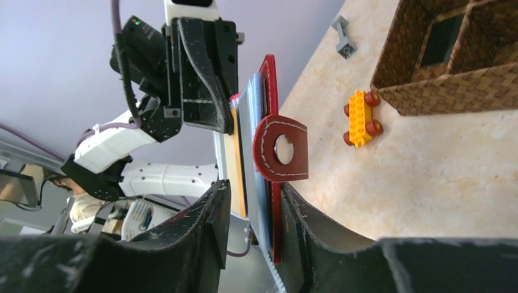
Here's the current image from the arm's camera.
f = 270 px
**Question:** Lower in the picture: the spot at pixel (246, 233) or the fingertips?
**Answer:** In the picture, the spot at pixel (246, 233) appears lower than the fingertips.

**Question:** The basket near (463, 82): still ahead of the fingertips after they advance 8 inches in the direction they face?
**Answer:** no

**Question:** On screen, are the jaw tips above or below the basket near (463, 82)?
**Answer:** In the photo, the jaw tips are below the basket near (463, 82).

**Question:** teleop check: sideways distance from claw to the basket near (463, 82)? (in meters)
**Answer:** It comes to 0.225 meters right.

